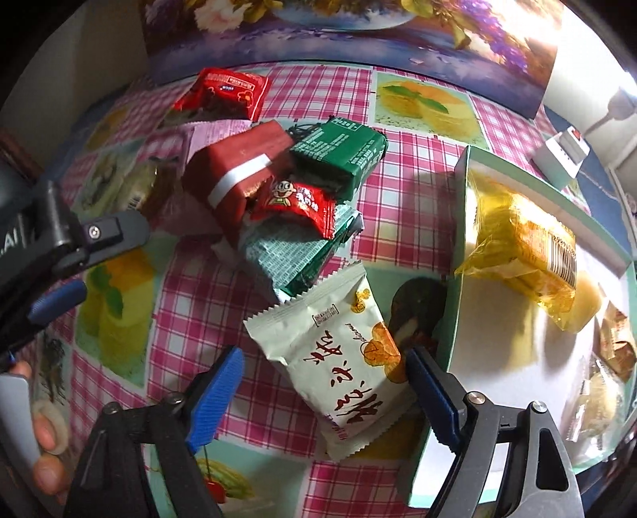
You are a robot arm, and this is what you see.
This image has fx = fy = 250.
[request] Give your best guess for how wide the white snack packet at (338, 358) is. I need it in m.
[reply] About 0.050 m
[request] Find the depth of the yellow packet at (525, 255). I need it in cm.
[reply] About 8.5 cm
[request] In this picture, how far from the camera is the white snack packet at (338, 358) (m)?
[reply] About 0.105 m
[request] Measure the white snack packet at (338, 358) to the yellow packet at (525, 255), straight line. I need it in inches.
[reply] About 4.0 in
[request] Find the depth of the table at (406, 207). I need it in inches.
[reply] About 6.0 in
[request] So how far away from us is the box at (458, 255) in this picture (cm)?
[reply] About 12.1 cm
